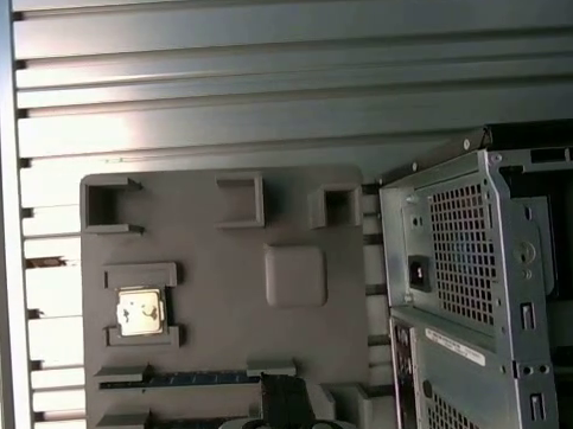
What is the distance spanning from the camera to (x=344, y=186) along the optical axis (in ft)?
1.091

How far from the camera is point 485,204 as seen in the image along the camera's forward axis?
0.217 m

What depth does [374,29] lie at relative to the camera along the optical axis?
0.387m

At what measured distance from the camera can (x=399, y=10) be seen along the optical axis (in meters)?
0.390

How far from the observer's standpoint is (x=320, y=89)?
381 mm

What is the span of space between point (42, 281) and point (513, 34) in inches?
16.89

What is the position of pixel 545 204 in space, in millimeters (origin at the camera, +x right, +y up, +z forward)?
(112, 4, 210)

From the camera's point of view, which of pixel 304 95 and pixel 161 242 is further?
pixel 304 95

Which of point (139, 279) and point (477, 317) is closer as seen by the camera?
point (477, 317)

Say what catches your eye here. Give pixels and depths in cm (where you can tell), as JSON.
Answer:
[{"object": "single grey fixture plate", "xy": [229, 226]}, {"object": "slatted table", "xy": [229, 47], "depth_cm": 37.6}]

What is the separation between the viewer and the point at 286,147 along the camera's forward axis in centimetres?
37.6

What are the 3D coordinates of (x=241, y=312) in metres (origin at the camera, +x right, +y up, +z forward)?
(-0.035, -0.075, 0.359)

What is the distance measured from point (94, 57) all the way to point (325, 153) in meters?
0.201

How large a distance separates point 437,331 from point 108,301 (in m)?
0.234

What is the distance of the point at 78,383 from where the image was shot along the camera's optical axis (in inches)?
13.86

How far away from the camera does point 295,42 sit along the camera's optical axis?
0.381 meters

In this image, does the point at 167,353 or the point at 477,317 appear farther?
the point at 167,353

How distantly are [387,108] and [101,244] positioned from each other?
25.1 centimetres
